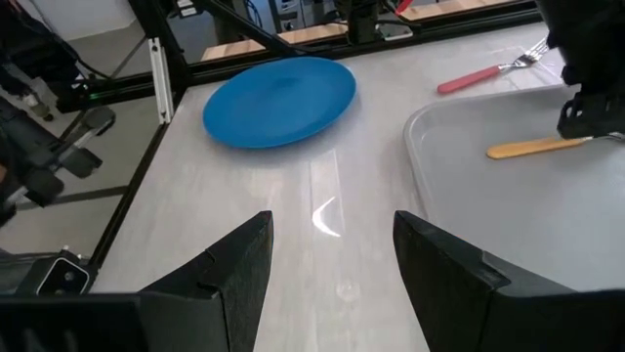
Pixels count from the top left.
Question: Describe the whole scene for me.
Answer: A pale tabletop holds a blue plate at the back left, a fork with a red handle at the back right, and a grey tray on the right with a utensil that has an orange-yellow handle. Two black gripper fingers reach in from the bottom of the view, and another dark piece of equipment hangs over the tray at the upper right. Black frame bars and cables can be seen around the table's far and left edges.

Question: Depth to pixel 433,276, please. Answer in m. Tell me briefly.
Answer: The camera sees pixel 433,276 at a depth of 0.081 meters.

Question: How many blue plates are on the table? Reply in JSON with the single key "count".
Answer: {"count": 1}

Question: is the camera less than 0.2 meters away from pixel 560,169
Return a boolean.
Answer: False

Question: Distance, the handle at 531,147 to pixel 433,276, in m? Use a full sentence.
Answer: Measured point to point, the handle at 531,147 and pixel 433,276 are 0.354 meters apart.

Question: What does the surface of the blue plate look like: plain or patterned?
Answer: It is plain, with a solid blue colour and no visible pattern.

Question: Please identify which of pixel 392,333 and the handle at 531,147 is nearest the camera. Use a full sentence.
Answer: In the depth comparison of pixel 392,333 and the handle at 531,147, the closer one is pixel 392,333.

